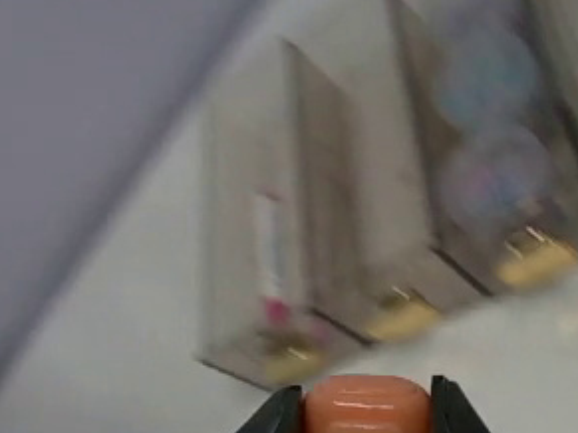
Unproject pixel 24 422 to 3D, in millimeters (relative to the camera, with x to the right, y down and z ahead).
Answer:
(-208, 164, 640)

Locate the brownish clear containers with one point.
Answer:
[362, 197]

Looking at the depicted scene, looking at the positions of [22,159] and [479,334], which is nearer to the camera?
[479,334]

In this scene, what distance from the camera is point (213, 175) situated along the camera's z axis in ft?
1.756

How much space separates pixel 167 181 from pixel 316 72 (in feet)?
0.603

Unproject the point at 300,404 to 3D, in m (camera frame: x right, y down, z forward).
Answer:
(0.002, 0.031, 0.130)

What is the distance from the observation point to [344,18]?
0.548 m

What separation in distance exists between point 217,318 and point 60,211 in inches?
12.36

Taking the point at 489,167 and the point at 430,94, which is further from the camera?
the point at 430,94

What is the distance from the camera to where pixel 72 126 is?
0.699m

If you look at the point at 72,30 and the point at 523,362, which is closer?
the point at 523,362

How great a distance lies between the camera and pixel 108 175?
73.2 centimetres

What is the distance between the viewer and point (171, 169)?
2.238 feet

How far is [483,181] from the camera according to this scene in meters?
0.394

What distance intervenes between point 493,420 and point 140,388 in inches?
11.14

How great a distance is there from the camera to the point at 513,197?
376mm

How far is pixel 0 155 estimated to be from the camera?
26.67 inches

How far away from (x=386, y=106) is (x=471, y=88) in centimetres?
11.4
